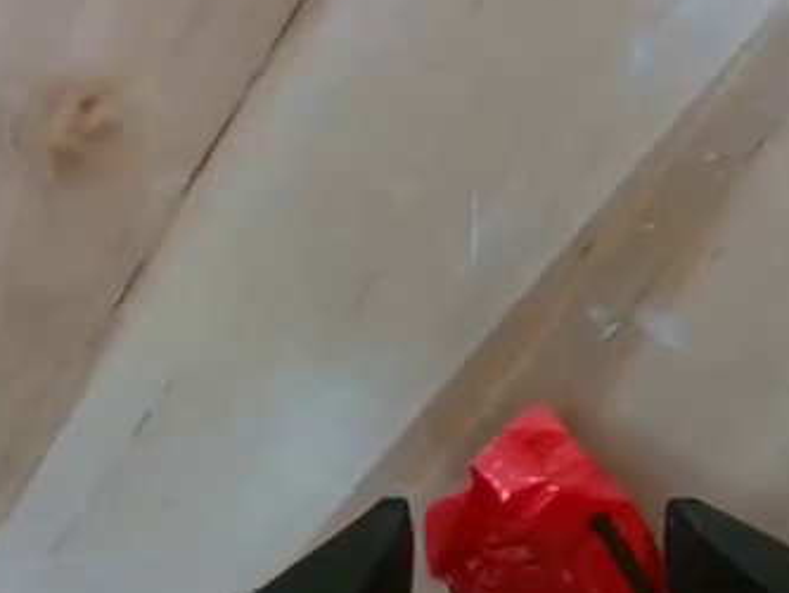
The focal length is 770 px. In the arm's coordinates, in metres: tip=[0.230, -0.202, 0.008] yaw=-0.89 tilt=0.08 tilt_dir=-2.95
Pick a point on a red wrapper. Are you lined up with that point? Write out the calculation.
Red wrapper: pixel (520, 553)
Going straight down, the gripper lands at: (542, 530)
Gap right in the picture ≈ -0.003 m
Gap up in the picture ≈ -0.004 m
Picture right, in the arm's axes = (cos(yaw), sin(yaw)) = (cos(-0.89), sin(-0.89)) = (0.629, -0.777)
Picture up, in the arm's axes = (-sin(yaw), cos(yaw)) = (0.777, 0.629)
Move = gap right × picture right + gap up × picture up = -0.003 × (0.629, -0.777) + (-0.004) × (0.777, 0.629) = (-0.005, 0.000) m
Goal = tip + move = (0.230, -0.202) + (-0.005, 0.000) = (0.225, -0.202) m
Distance to move = √((-0.005)² + 0.000²) = 0.005 m
Lined up (within 0.02 m)? 0.005 < 0.02, so yes
